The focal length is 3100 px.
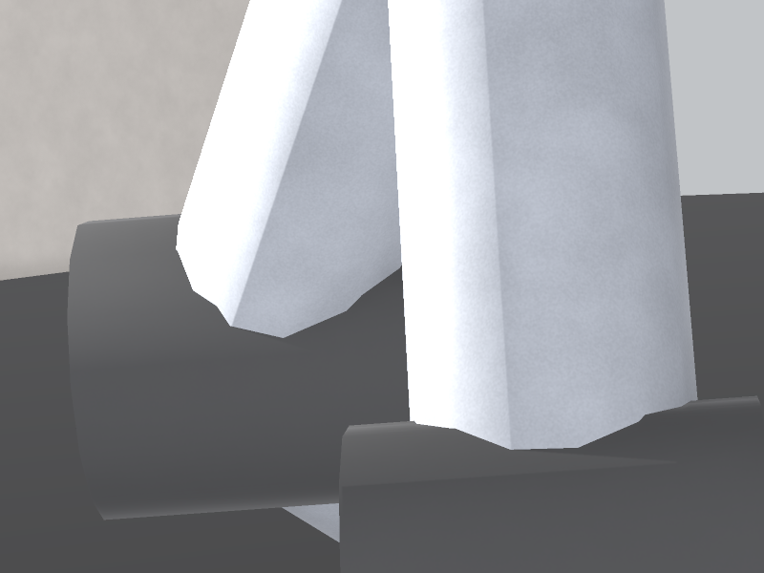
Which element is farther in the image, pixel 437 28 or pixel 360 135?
pixel 360 135

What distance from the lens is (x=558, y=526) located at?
2.408ft

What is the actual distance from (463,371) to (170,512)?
0.231 meters

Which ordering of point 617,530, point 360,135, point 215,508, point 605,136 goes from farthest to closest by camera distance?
1. point 215,508
2. point 360,135
3. point 605,136
4. point 617,530

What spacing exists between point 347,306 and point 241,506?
0.081 metres

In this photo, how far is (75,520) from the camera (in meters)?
2.069

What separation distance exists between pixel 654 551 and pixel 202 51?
457.9 cm

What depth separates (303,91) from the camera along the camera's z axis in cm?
89.6

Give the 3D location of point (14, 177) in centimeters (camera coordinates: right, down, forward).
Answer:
(-59.2, -17.6, 499.7)

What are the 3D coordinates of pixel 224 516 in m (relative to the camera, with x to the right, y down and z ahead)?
(-0.103, 0.151, 2.034)

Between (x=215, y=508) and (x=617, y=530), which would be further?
(x=215, y=508)

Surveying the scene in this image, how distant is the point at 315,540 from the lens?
1896 millimetres

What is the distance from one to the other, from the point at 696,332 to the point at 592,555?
2.355 metres

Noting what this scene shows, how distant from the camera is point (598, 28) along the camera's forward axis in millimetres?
789

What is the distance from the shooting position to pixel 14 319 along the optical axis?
4049mm

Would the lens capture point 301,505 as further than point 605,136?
Yes

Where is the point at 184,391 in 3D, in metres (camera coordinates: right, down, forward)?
(-0.060, 0.032, 0.936)

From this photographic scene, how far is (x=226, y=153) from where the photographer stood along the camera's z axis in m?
0.922

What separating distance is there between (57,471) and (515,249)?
161.8 cm

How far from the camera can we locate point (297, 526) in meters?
1.959

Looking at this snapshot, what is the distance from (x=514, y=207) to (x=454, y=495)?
77mm

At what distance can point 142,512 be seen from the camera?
3.189ft

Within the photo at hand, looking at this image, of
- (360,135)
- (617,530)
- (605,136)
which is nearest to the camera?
(617,530)
